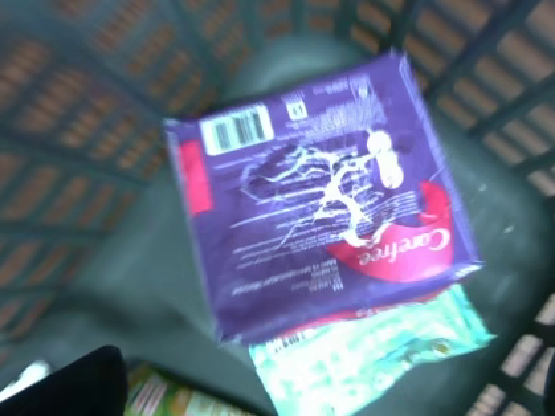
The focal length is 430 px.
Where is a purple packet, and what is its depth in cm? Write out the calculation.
Position in the image: (331, 232)
Edges: (194, 239), (444, 163)
Size in pixels = sqrt((444 - 194)**2 + (239 - 163)**2) = 261 px
Real size ~ 12.9 cm
Distance from the camera = focal length * real size / size in pixels = 430 * 12.9 / 261 = 21.3 cm
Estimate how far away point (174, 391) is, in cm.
22.5
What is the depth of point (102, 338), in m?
0.258
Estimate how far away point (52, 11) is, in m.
0.128
